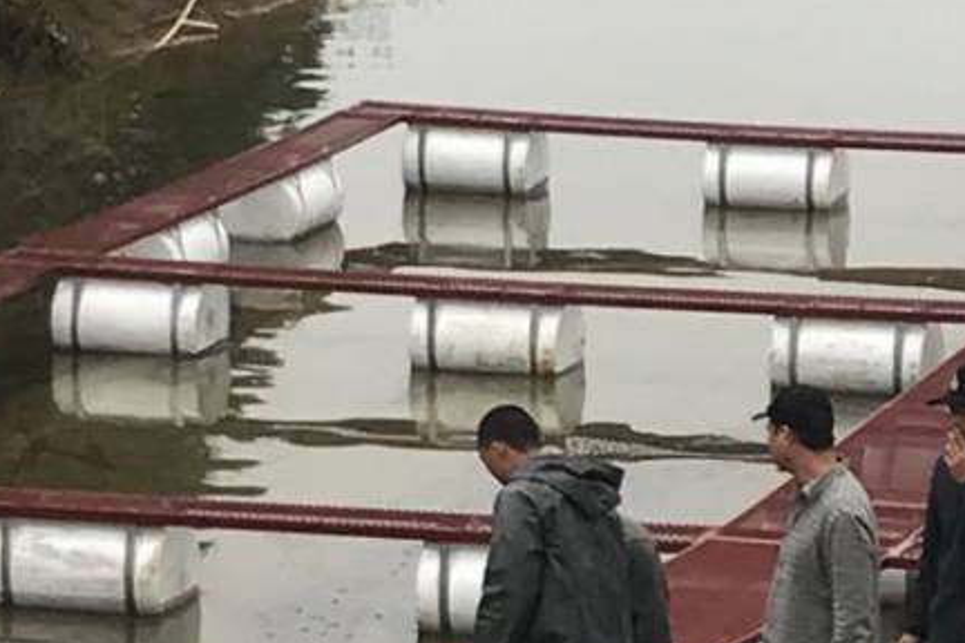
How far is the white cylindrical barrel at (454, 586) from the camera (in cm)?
1620.3
